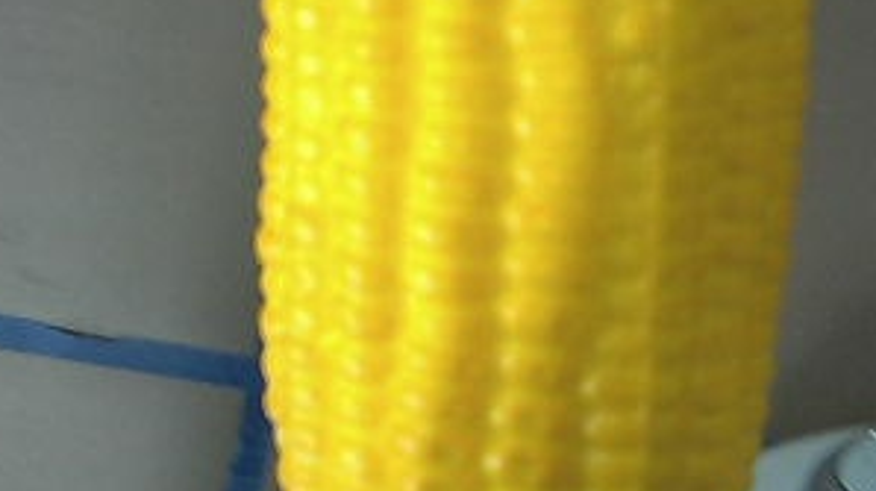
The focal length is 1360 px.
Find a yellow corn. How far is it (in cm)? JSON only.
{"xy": [539, 7], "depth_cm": 10.2}
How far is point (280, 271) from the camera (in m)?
0.12
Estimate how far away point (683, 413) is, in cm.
11.3
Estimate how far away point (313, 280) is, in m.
0.12
